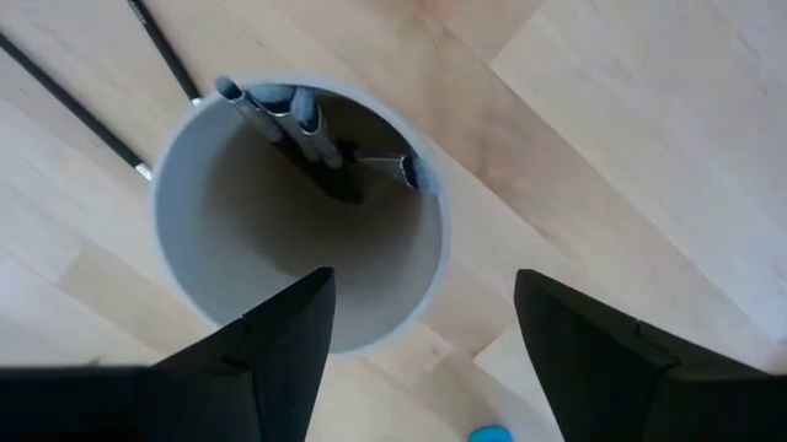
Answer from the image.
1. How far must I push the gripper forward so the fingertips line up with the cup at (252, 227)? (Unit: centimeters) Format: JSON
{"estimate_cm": 4.5}
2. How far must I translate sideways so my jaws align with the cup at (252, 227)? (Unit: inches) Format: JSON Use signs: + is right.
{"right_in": -2.5}
